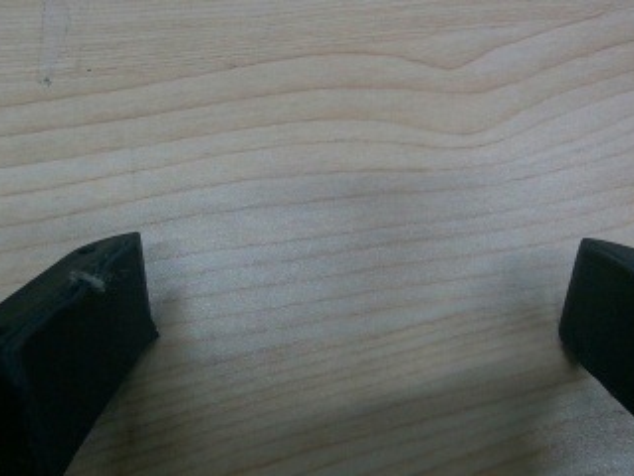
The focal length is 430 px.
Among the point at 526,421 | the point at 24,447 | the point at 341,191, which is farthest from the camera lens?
the point at 341,191

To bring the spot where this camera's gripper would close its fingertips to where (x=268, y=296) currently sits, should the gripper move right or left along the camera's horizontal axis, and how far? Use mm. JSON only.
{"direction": "left", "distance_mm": 21}

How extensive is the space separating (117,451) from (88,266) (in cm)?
4.2

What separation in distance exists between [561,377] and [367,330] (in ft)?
0.143

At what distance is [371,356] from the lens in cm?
9.6

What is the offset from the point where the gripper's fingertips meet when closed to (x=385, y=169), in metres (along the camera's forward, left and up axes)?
(0.002, -0.009, 0.026)

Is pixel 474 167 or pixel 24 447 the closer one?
pixel 24 447

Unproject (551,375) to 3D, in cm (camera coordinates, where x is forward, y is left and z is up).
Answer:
(9.4, -5.2, -3.0)

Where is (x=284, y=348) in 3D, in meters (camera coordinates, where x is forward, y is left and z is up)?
(0.096, 0.007, -0.025)

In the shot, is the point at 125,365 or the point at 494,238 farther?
the point at 494,238

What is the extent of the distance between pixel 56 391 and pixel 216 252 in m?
0.050

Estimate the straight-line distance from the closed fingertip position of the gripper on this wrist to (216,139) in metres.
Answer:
0.051

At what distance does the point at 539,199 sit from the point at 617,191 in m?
0.021

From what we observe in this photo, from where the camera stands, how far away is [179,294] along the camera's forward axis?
10.1 cm

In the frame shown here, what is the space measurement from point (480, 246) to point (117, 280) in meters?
0.082

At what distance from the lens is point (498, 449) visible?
0.289 feet

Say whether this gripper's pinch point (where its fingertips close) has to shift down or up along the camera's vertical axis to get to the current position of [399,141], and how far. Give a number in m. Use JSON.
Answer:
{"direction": "up", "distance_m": 0.034}

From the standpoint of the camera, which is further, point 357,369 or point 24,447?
point 357,369

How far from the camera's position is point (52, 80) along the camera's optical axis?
0.414ft

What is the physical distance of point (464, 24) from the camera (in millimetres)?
140

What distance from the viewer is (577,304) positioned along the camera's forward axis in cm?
8.2

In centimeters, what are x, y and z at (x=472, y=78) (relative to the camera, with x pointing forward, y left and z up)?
(13.0, -4.7, 4.8)

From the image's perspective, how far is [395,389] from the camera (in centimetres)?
9.3

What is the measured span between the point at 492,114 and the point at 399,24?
44mm

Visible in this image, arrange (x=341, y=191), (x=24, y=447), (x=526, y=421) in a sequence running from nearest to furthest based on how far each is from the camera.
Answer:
(x=24, y=447)
(x=526, y=421)
(x=341, y=191)

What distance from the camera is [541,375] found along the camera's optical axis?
9.4 centimetres

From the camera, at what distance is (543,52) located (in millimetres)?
135
